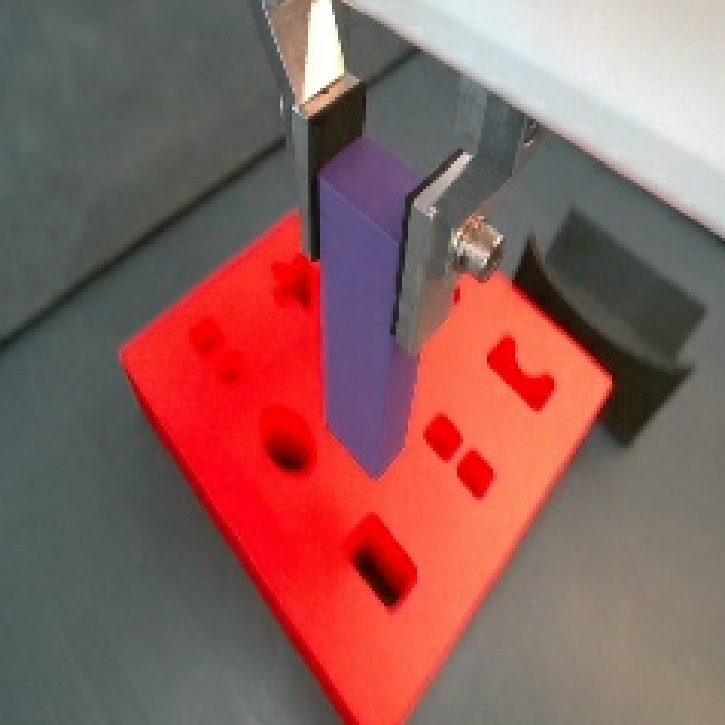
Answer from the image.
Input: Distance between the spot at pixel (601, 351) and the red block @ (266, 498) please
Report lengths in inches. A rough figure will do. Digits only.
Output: 9
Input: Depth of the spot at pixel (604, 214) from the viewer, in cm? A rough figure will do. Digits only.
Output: 47
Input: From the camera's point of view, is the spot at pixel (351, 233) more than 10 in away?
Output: no
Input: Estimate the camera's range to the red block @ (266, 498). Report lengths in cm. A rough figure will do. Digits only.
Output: 26
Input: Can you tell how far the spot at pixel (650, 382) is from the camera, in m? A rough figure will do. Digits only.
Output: 0.32
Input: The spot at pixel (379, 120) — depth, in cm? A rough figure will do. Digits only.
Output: 51
